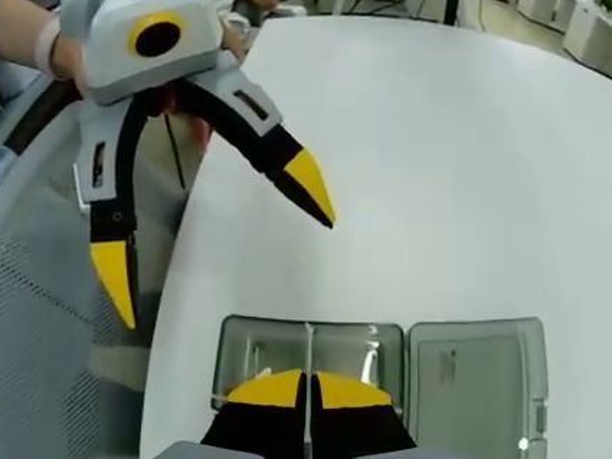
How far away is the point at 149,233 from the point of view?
0.872ft

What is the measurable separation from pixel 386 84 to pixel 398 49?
12.7 centimetres

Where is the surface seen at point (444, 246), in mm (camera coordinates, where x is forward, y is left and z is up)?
(248, -121, -15)

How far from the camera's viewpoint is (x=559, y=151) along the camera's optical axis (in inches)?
11.83

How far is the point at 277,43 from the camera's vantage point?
0.467m

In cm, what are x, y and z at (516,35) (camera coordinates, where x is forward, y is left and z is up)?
(212.2, -217.5, 205.1)

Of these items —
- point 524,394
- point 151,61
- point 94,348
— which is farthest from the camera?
point 94,348

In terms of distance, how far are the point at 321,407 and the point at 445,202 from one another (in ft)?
0.803

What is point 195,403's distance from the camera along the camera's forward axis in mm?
196

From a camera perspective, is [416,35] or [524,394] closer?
[524,394]

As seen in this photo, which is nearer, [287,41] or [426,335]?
[426,335]

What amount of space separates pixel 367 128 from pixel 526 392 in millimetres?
304

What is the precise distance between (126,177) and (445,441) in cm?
25.2

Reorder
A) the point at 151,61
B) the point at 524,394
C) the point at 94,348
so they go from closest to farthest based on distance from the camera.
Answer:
the point at 151,61 < the point at 524,394 < the point at 94,348

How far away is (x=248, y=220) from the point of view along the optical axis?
277mm

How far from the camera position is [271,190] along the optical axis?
0.293 meters

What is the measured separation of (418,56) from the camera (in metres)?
0.420

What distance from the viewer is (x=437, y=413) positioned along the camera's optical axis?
157 mm

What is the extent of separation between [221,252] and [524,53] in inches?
28.11

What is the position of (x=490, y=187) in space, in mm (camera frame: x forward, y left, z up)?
(276, -193, 45)

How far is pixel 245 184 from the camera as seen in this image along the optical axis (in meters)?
0.300

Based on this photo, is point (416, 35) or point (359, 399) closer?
point (359, 399)

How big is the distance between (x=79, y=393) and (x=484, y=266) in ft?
1.270
